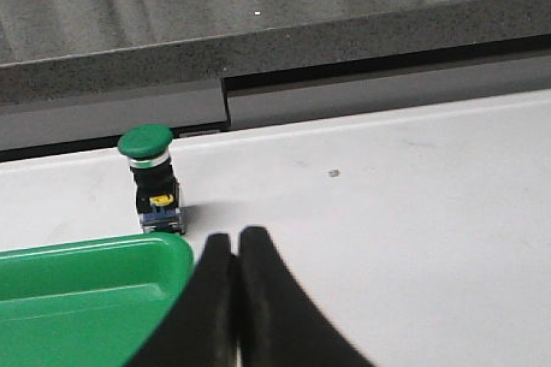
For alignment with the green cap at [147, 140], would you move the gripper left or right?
left
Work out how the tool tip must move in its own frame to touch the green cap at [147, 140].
6.3 centimeters to the left, 8.9 centimeters down and 27.7 centimeters forward
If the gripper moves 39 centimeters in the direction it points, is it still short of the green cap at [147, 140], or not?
no
